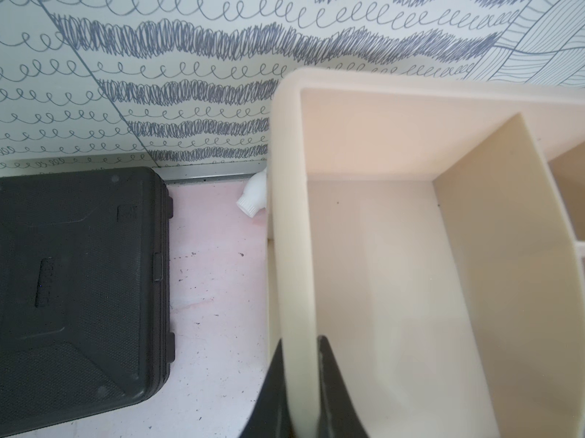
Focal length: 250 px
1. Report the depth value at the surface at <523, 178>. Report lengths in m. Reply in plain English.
The camera is separated from the surface at <523, 178> by 0.107 m.
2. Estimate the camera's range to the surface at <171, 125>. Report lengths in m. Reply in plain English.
In camera coordinates, the surface at <171, 125> has a depth of 0.305 m.
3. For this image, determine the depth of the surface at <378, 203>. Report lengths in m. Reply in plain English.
The depth of the surface at <378, 203> is 0.160 m.
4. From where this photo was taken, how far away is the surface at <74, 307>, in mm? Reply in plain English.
The camera sees the surface at <74, 307> at a depth of 245 mm.
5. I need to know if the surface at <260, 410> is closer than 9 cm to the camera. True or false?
true
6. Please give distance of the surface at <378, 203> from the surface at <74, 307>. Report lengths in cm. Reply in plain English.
In the real scene, the surface at <378, 203> and the surface at <74, 307> are separated by 29.1 cm, point to point.
